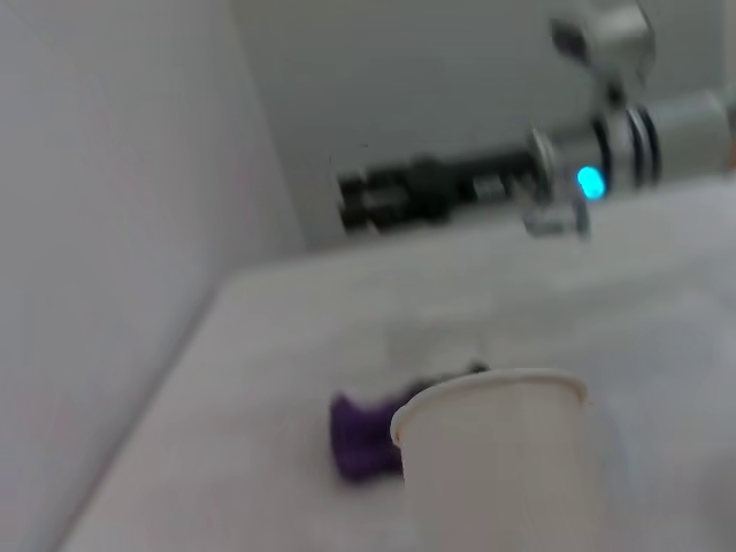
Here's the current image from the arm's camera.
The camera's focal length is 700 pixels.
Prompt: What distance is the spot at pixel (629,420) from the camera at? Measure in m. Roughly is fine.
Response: 0.46 m

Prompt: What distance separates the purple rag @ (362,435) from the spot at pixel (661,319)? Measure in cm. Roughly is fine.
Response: 25 cm

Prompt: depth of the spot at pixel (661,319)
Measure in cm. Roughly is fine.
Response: 54 cm

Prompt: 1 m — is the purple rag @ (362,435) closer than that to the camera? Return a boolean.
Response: True

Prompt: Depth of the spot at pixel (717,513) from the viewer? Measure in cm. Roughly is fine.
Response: 38 cm

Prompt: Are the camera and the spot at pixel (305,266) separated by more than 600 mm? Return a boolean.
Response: True

